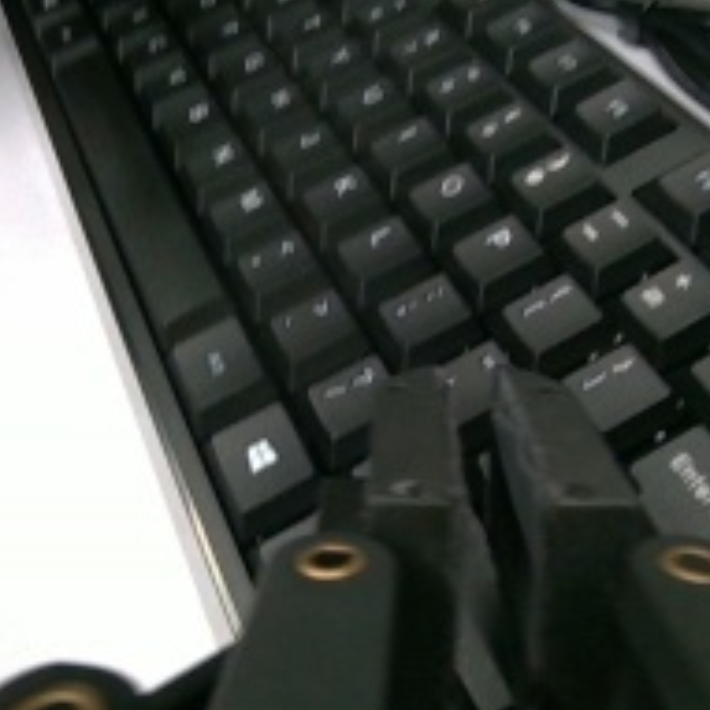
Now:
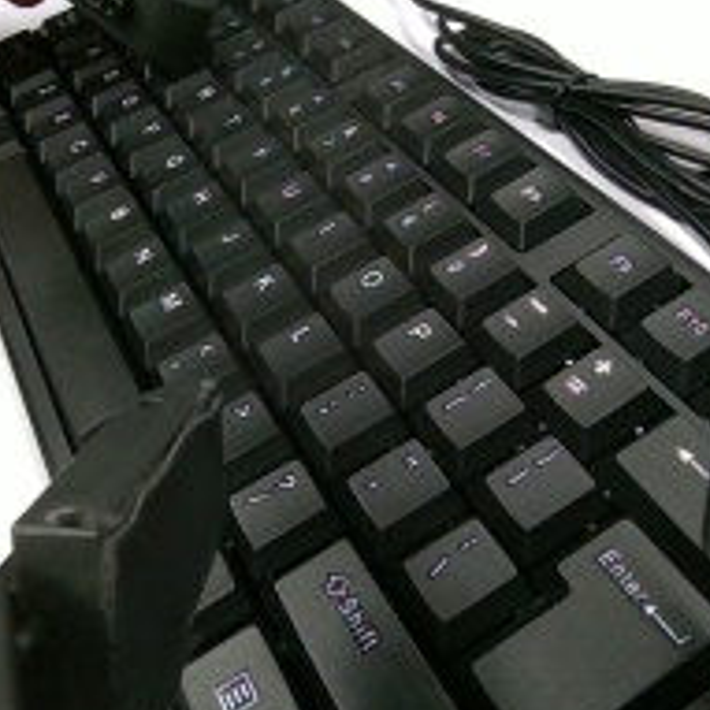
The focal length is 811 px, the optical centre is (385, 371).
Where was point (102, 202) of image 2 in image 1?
[180, 100]
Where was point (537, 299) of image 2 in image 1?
[618, 212]
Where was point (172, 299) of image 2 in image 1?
[252, 199]
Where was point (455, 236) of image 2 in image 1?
[536, 146]
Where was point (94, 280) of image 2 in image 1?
[174, 177]
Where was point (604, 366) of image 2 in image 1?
[683, 280]
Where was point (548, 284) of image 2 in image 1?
[630, 198]
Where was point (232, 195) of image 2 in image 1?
[311, 97]
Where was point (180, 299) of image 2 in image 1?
[260, 199]
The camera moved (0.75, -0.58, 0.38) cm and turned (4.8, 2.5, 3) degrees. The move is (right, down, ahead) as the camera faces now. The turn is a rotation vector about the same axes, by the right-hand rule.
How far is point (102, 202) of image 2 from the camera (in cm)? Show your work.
In image 1: (180, 100)
Lens distortion: small
With the camera's turn undone = (180, 100) rotated by (-4.8, -2.5, -3) degrees = (135, 183)
Parallax in x = 135 - 102 = 33 px
Pixels from centre = 135 - 385 = -250 px
Depth = (focal length * move right - pixels from centre * move ahead) / parallax = (811 * 0.75 - (-250) * 0.38) / 33 = (608.25 - (-95)) / 33 = 703.25 / 33 = 21.3 cm
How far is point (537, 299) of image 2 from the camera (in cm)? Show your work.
In image 1: (618, 212)
Lens distortion: small
With the camera's turn undone = (618, 212) rotated by (-4.8, -2.5, -3) degrees = (571, 272)
Parallax in x = 571 - 537 = 34 px
Pixels from centre = 571 - 385 = 186 px
Depth = (focal length * move right - pixels from centre * move ahead) / parallax = (811 * 0.75 - 186 * 0.38) / 34 = (608.25 - 70.68) / 34 = 537.57 / 34 = 15.8 cm
